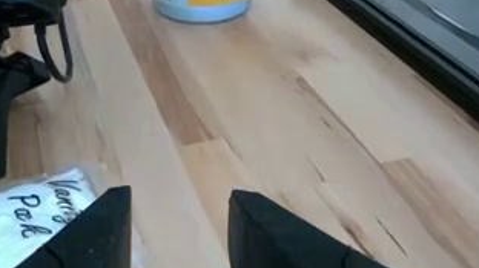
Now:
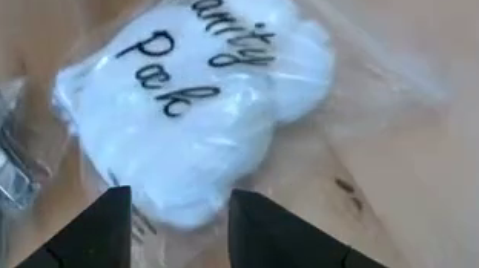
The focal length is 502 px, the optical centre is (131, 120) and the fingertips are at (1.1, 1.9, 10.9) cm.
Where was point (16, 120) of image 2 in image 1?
out of view
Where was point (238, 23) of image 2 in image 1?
[72, 206]
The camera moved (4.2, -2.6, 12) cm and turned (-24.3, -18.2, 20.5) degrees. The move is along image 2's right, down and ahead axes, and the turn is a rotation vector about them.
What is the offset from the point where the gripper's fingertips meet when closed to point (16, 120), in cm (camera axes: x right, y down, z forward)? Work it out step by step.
Same point in image 1: out of view, so can't triangulate
Estimated depth ≈ 19.6 cm
Right of the camera = (x - centre x) · depth / focal length = (16 - 131) · 19.6 / 502 = -4.5 cm
Down from the camera = (y - centre y) · depth / focal length = (120 - 120) · 19.6 / 502 = 0.0 cm
Offset = (right, down, depth) - fingertips = (-4.5, 0.0, 19.6) - (1.1, 1.9, 10.9) = (-5.6, -1.9, 8.7) cm
Is that point where the fingertips would close? no
